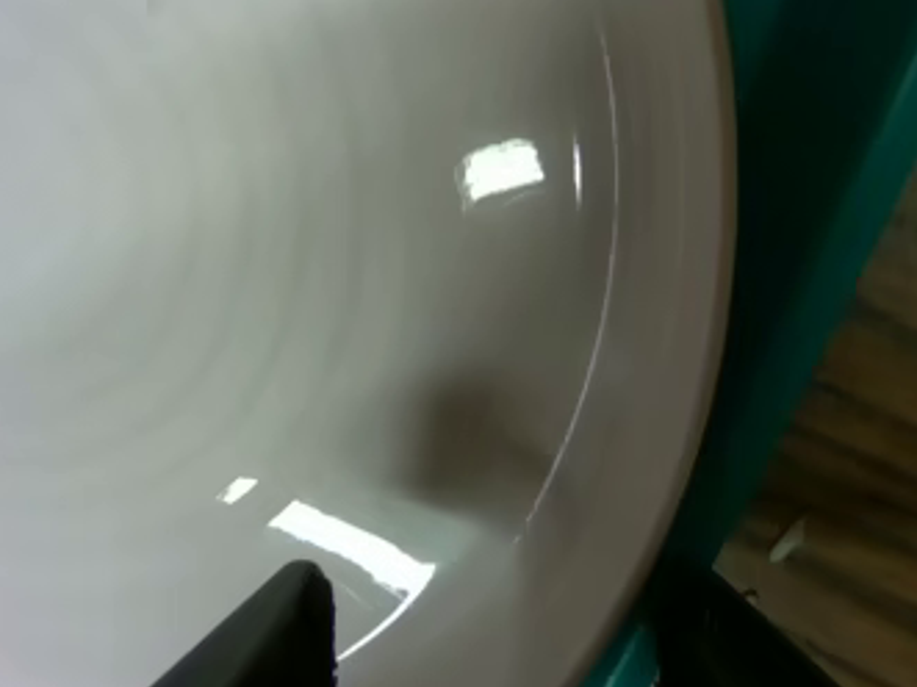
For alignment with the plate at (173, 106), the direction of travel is left.
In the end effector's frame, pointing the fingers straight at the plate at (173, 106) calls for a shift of 40mm to the left and 45mm up.
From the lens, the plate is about 111mm away.
